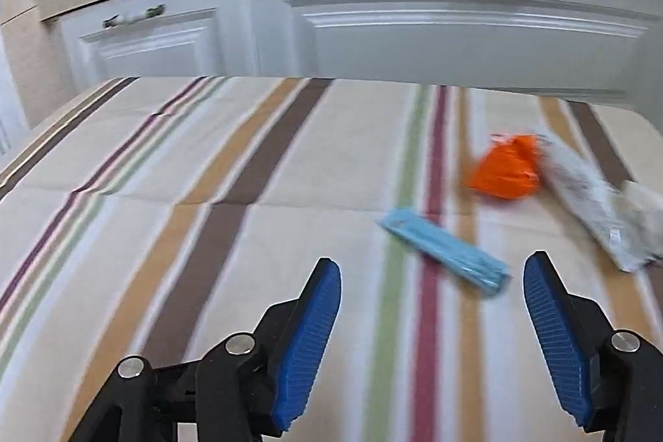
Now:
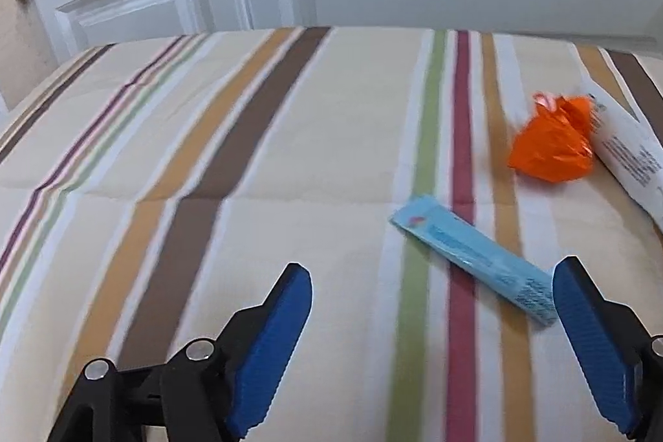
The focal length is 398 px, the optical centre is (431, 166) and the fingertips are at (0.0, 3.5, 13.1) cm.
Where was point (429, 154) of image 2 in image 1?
[410, 177]
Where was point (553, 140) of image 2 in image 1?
[502, 165]
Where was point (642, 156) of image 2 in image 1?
[578, 177]
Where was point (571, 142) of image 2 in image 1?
[516, 166]
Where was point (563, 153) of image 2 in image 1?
[509, 175]
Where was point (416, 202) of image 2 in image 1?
[399, 211]
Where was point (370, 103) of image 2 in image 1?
[365, 140]
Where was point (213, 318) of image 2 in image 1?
[228, 314]
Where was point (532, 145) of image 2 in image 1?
[486, 170]
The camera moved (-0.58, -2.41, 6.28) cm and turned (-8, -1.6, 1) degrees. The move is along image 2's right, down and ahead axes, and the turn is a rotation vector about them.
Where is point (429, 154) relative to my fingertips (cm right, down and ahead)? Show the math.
Match in image 1: (410, 177)
Lens distortion: small
Without the rotation = (410, 177) rotated by (8, 1.6, -1) degrees = (421, 122)
Shift in y = 122 - 154 = -32 px
Pixels from centre = 122 - 166 = -44 px
Depth = (focal length * move down - pixels from centre * move ahead) / shift = (398 * (-2.41) - (-44) * 6.28) / (-32) = (-959.18 - (-276.32)) / (-32) = -682.86 / (-32) = 21.3 cm
Right of the camera = (x - centre x) * depth / focal length = (429 - 431) * 21.3 / 398 = -0.1 cm
Down from the camera = (y - centre y) * depth / focal length = (154 - 166) * 21.3 / 398 = -0.6 cm
From the fingertips = (right, down, depth) - fingertips = (-0.1, -0.6, 21.3) - (0.0, 3.5, 13.1) = (-0.1, -4.1, 8.2) cm
Would closing now pinch that exact spot? no
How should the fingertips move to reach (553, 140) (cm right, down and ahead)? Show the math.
Match in image 1: (502, 165)
Lens distortion: small
Without the rotation = (502, 165) rotated by (8, 1.6, -1) degrees = (514, 108)
Shift in x = 514 - 553 = -39 px
Pixels from centre = 514 - 431 = 83 px
Depth = (focal length * move right - pixels from centre * move ahead) / shift = (398 * (-0.58) - 83 * 6.28) / (-39) = (-230.84 - 521.24) / (-39) = -752.08 / (-39) = 19.3 cm
Right of the camera: about 6.1 cm
Down from the camera: about -1.3 cm
From the fingertips = (right, down, depth) - fingertips = (6.1, -1.3, 19.3) - (0.0, 3.5, 13.1) = (6.1, -4.8, 6.2) cm
Would closing now pinch that exact spot? no
